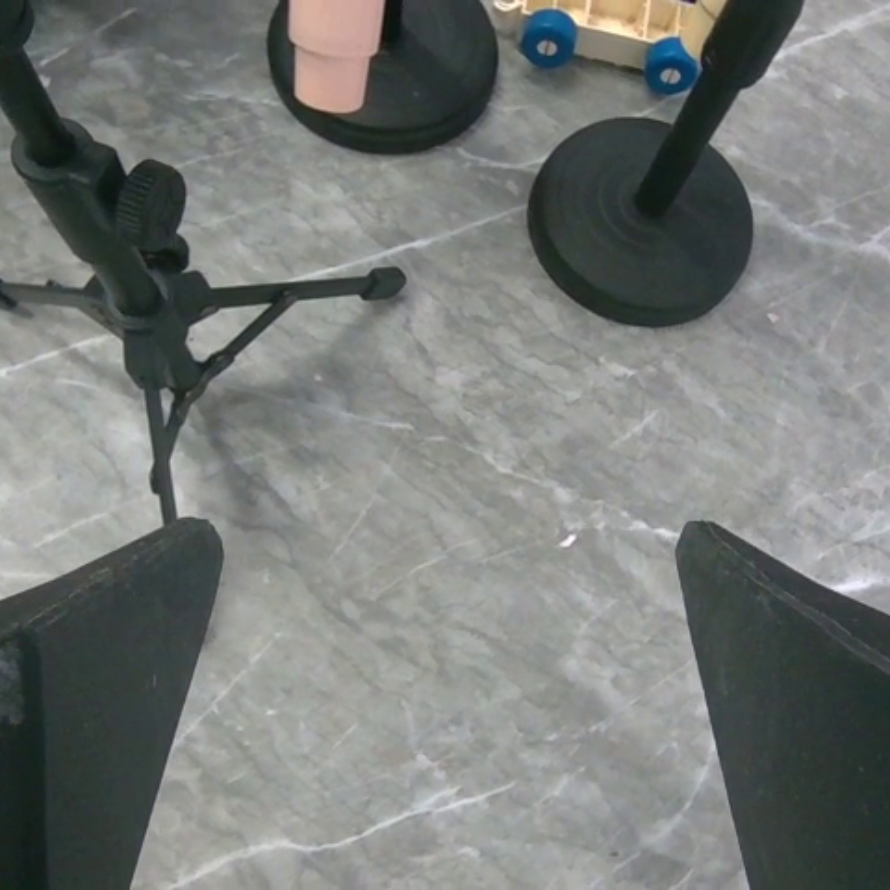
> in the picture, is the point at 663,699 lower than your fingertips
Yes.
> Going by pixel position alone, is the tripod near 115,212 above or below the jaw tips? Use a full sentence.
In the picture, the tripod near 115,212 is above the jaw tips.
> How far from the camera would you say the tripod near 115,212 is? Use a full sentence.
Along the camera's viewing axis, the tripod near 115,212 is 0.198 m out.
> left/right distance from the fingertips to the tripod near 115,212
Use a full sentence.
The left/right gap between the gripper fingers and the tripod near 115,212 measures 0.083 m to the left.
